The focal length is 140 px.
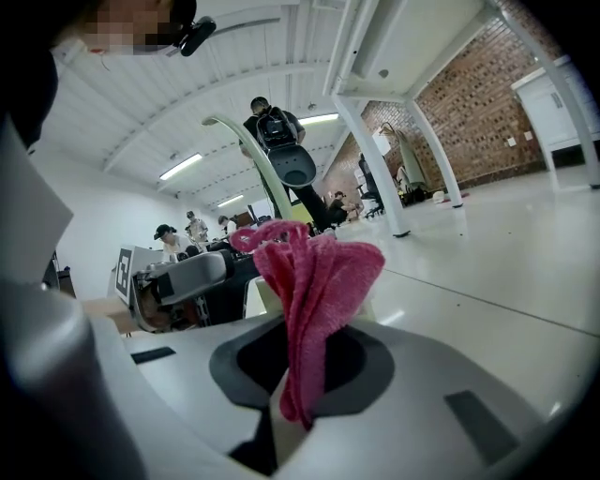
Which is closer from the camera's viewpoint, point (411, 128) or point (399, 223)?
point (399, 223)

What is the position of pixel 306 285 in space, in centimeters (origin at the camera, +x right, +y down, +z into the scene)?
(0.1, 2.2, 6.6)

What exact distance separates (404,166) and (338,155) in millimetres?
3238

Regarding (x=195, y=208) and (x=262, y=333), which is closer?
(x=262, y=333)

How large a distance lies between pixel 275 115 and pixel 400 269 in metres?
1.345

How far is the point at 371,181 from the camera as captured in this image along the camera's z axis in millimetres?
2226

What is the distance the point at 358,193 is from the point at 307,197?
3821 millimetres

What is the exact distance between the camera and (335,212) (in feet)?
11.659

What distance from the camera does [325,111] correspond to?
111.89 inches

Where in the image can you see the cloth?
[314,281]

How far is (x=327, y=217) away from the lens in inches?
48.32

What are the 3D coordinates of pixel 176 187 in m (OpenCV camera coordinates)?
(-4.074, -1.700, 3.487)

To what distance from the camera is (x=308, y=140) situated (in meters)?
3.985

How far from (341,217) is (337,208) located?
26.1 cm

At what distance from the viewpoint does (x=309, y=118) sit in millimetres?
2552

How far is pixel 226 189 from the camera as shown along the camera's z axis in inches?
203.39

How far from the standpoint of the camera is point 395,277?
24.6 cm

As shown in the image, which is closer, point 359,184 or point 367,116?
point 367,116
